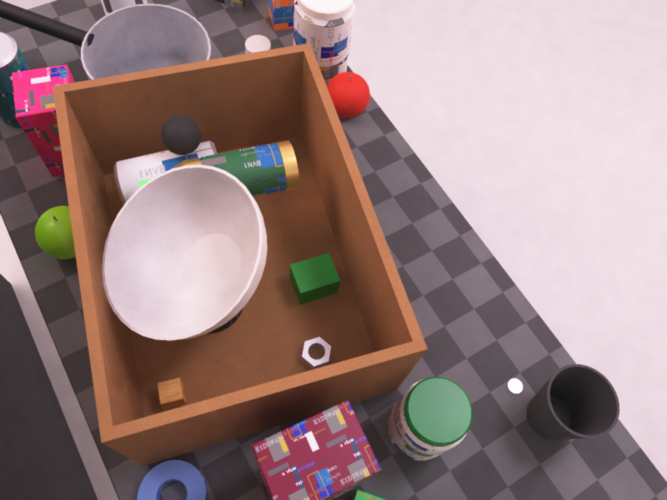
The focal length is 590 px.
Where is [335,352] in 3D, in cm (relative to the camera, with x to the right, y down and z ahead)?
(0.3, 12.5, 72.4)

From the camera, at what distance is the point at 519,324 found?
2.503 feet

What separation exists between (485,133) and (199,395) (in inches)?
56.96

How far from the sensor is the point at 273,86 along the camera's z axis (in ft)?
2.471

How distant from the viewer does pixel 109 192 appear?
0.797m

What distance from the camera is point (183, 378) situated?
69.5 centimetres

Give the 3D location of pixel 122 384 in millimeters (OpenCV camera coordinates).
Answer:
(-211, 134, 589)

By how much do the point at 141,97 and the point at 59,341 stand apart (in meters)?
0.306

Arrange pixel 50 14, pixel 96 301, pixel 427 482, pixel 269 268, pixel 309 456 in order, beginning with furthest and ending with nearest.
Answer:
pixel 50 14 > pixel 269 268 > pixel 427 482 > pixel 96 301 > pixel 309 456

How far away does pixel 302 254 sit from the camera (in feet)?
2.556

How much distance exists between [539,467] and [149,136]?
62.8cm

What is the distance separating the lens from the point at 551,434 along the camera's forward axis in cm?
66.5

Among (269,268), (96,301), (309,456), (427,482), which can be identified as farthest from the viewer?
(269,268)

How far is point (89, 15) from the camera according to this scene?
0.939 metres

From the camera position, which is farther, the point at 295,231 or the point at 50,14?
the point at 50,14

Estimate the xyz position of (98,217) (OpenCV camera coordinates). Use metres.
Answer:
(-0.273, -0.037, 0.687)

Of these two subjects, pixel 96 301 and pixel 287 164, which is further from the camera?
pixel 287 164

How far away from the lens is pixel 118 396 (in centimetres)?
56.0

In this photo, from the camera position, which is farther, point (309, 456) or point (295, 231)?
point (295, 231)

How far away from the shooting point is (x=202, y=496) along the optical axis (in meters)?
0.626

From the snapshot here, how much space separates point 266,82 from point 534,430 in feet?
1.754

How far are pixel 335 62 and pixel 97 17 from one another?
0.398 meters

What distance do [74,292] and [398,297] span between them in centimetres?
41.5
